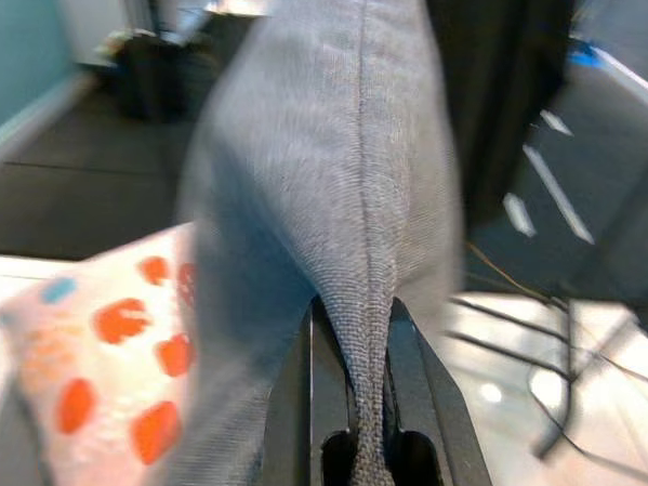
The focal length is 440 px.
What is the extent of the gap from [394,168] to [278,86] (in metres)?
0.057

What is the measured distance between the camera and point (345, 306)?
8.1 centimetres

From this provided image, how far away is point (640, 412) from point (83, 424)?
3.689ft

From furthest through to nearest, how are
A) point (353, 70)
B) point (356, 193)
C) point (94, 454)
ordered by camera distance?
point (94, 454), point (353, 70), point (356, 193)

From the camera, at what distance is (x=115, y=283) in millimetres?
566

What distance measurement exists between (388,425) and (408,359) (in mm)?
12

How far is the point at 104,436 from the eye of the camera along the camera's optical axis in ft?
1.436

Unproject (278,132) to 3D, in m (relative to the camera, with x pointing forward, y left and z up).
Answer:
(0.125, 0.013, 0.032)

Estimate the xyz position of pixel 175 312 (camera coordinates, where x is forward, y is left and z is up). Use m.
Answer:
(0.540, 0.186, -0.086)

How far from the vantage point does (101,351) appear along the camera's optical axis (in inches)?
19.43

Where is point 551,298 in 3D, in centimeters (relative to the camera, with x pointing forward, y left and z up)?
(113.4, -58.5, -14.2)

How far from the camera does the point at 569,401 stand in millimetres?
847

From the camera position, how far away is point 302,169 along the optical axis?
108 mm

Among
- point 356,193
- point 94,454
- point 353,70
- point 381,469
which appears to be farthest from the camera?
point 94,454

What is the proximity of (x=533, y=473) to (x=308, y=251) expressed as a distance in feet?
3.317

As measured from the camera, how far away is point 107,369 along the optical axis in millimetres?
479

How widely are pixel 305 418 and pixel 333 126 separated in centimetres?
7.6

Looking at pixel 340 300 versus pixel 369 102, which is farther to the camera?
pixel 369 102

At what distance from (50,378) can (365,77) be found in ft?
1.700

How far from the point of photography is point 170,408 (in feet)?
1.486

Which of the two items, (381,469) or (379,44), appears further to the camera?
(379,44)

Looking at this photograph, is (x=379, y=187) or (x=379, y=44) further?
(x=379, y=44)

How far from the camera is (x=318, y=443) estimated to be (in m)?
0.064
